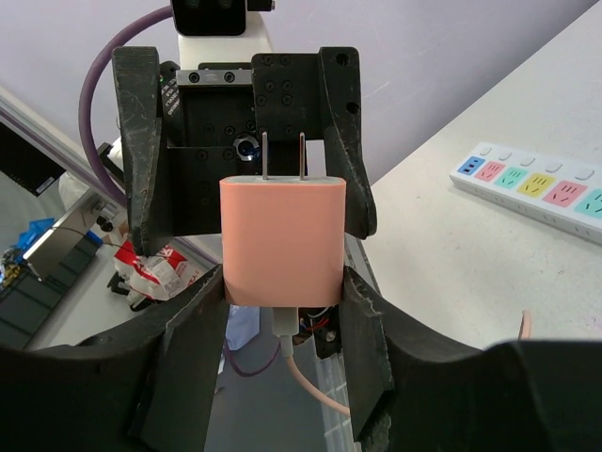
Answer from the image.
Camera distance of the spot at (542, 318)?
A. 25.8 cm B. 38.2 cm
B
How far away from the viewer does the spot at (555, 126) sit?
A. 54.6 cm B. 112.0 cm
A
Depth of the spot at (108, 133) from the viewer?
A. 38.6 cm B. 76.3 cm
B
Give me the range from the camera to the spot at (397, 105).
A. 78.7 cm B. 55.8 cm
A
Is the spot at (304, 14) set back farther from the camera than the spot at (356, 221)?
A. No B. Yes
B
